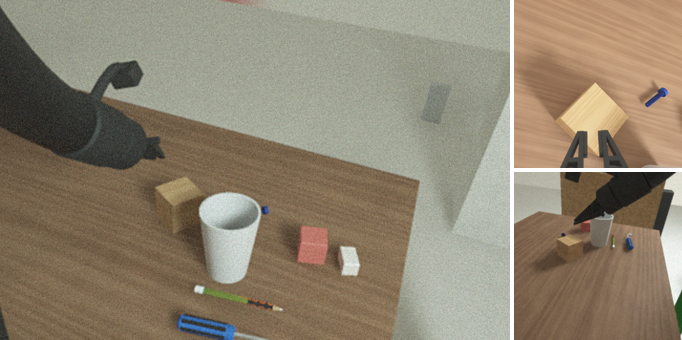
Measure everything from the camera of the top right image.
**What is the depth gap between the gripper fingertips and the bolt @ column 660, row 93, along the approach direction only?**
The bolt @ column 660, row 93 is 14.3 centimetres ahead.

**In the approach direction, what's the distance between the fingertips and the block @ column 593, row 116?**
Roughly 5.8 centimetres.

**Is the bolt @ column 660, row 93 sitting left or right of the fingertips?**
Right, that's it.

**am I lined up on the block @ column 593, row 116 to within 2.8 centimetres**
no

